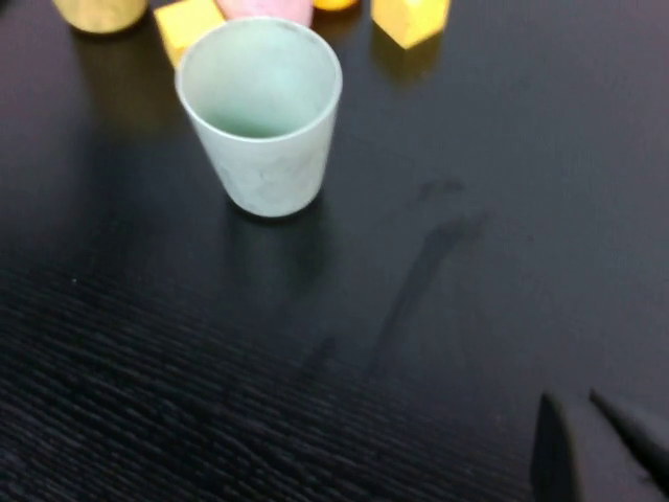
* **point (275, 279) camera distance:** 0.356 m
* **spatial distance point (212, 16) to point (369, 20):** 0.111 m
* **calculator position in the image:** No calculator in view
* **the green cup distance from lens:** 0.369 m
